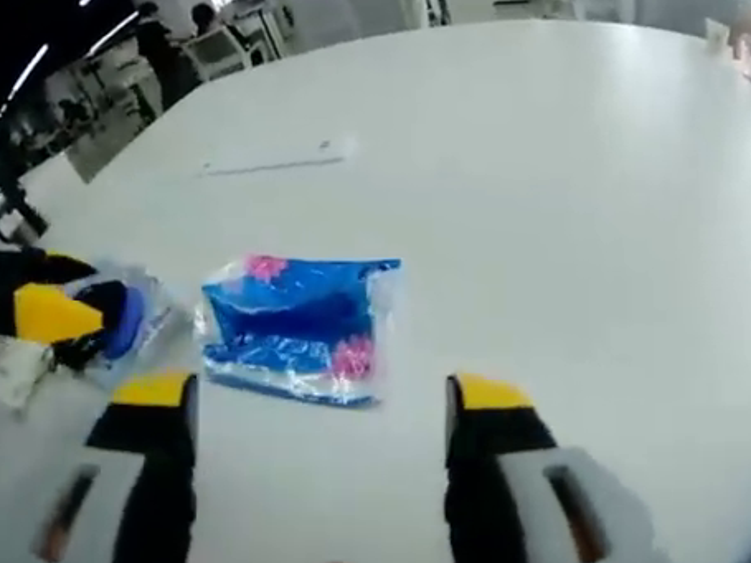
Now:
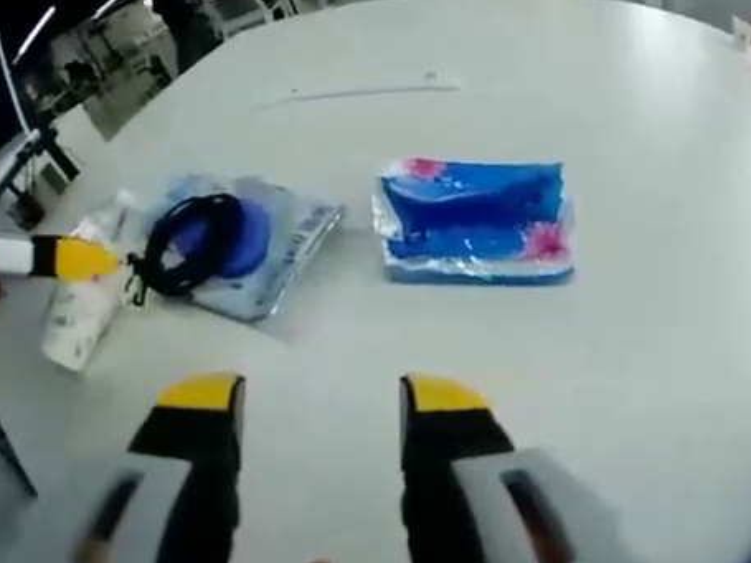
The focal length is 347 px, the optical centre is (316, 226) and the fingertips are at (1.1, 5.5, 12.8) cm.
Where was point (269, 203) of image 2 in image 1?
[146, 294]
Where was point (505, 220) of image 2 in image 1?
[319, 331]
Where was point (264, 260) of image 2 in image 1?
[130, 348]
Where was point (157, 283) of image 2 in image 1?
[63, 356]
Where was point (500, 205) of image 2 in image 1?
[309, 318]
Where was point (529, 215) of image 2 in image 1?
[344, 327]
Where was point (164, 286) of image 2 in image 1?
[68, 359]
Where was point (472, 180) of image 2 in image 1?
[306, 281]
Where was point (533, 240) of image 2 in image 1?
[338, 359]
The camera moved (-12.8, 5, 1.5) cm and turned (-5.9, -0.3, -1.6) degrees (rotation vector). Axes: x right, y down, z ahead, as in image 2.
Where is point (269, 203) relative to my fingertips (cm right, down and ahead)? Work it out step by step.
Same point in image 1: (146, 294)
Lens distortion: too large to triangulate
Depth ≈ 30.0 cm
Right of the camera = (x - centre x) · depth / focal length = (269 - 316) · 30.0 / 347 = -4.1 cm
Down from the camera = (y - centre y) · depth / focal length = (203 - 226) · 30.0 / 347 = -2.0 cm
Offset = (right, down, depth) - fingertips = (-4.1, -2.0, 30.0) - (1.1, 5.5, 12.8) = (-5.2, -7.5, 17.2) cm
Between the fingers? no
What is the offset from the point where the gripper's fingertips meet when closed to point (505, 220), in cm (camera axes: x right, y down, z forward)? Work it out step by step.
Same point in image 1: (319, 331)
Lens distortion: too large to triangulate
Depth ≈ 21.1 cm
Right of the camera ≈ 12.9 cm
Down from the camera ≈ -0.4 cm
Offset = (right, down, depth) - fingertips = (12.9, -0.4, 21.1) - (1.1, 5.5, 12.8) = (11.8, -5.9, 8.3) cm
Between the fingers? no
